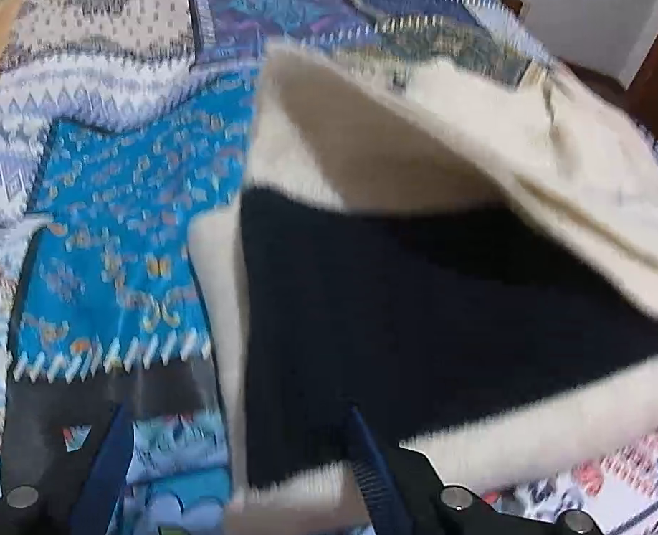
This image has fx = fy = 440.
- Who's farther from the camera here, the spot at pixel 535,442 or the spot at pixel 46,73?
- the spot at pixel 46,73
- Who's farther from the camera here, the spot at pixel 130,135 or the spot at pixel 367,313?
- the spot at pixel 130,135
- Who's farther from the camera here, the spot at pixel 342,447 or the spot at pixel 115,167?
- the spot at pixel 115,167
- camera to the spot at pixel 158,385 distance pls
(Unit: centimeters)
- 19.0 cm
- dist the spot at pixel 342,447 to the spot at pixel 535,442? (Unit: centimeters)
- 6.2 cm
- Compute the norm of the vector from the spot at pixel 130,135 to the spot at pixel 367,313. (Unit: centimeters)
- 30.6 cm
